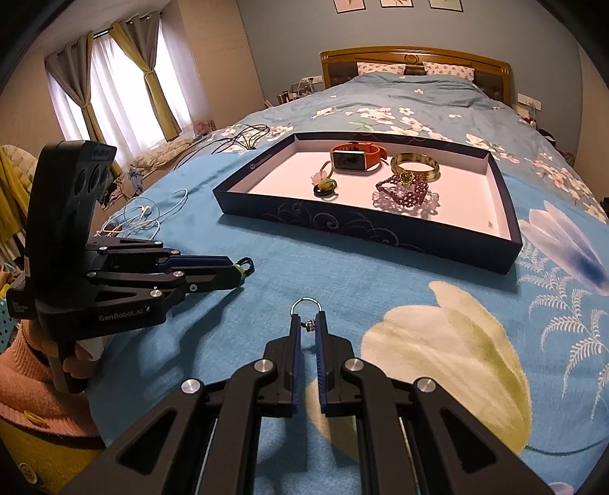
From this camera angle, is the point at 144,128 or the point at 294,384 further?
the point at 144,128

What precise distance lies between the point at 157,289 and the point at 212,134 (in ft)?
3.979

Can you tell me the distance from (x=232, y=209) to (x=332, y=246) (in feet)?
0.420

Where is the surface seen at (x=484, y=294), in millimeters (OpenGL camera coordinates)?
(123, -21, -126)

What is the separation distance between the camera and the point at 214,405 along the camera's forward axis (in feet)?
0.210

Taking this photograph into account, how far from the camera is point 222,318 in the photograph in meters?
0.159

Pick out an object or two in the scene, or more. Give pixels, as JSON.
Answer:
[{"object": "silver ring", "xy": [305, 305]}]

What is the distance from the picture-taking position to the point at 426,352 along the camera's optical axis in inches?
4.47

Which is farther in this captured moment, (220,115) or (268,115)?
(220,115)

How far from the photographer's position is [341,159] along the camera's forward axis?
0.861 ft

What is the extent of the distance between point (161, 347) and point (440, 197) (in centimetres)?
28.9

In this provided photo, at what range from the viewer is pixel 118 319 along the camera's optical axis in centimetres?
8.8

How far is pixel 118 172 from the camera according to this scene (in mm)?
1566

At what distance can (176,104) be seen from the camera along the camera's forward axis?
1.901m

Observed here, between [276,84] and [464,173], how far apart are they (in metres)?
2.886

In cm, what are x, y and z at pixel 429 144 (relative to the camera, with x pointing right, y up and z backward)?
(16.3, 15.7, -24.8)

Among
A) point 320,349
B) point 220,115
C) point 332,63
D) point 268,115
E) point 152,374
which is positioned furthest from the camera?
point 220,115

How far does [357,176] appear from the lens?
0.846ft
